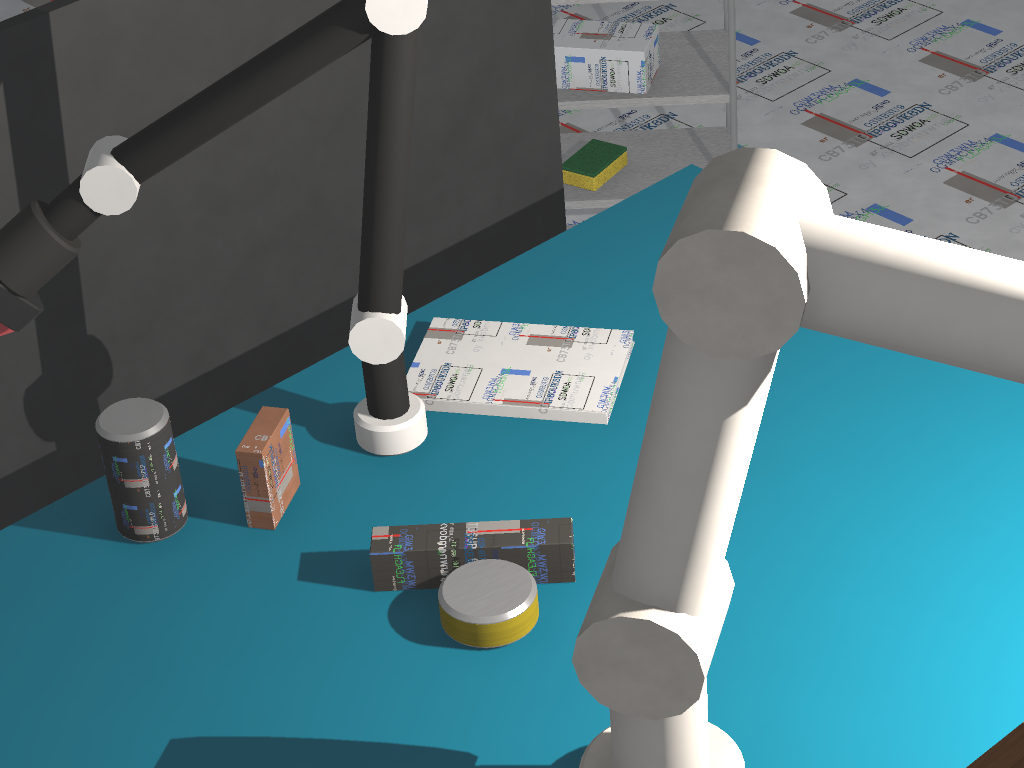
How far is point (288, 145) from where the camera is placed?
250.1cm

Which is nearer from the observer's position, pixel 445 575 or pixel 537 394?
pixel 445 575

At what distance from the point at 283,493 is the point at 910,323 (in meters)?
0.836

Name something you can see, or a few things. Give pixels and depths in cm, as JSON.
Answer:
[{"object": "can", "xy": [488, 603], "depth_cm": 193.5}, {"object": "box", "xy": [468, 543], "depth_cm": 198.8}]

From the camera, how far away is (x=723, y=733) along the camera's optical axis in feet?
5.854

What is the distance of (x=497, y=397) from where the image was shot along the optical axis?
7.292 ft

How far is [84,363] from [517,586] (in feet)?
2.262

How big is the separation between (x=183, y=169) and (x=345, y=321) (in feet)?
1.088

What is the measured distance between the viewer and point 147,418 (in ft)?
6.710

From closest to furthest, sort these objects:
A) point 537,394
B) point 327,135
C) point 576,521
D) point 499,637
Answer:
point 499,637
point 576,521
point 537,394
point 327,135

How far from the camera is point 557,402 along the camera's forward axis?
2208 millimetres

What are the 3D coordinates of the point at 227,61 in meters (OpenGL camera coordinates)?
(-0.299, 0.339, -2.399)

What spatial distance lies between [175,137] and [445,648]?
51.7cm

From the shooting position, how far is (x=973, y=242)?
367.2cm

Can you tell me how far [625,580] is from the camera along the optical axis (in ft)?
5.338

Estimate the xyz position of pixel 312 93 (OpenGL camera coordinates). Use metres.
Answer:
(-0.218, 0.317, -2.496)

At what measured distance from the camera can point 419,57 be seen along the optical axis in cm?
258.3

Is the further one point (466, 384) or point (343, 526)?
point (466, 384)
